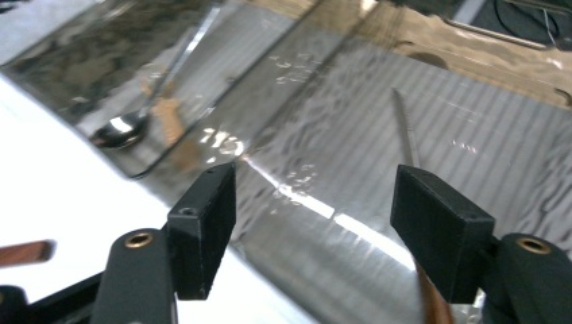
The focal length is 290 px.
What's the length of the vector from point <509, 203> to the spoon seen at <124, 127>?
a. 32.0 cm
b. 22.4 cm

a.

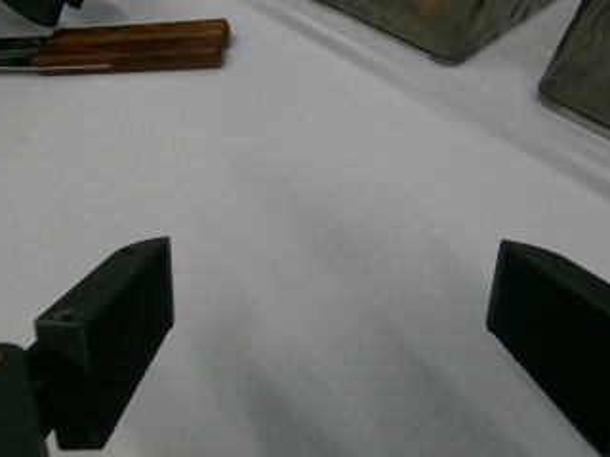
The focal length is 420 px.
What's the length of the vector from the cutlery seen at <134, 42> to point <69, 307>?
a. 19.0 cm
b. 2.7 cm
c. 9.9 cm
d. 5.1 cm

a.

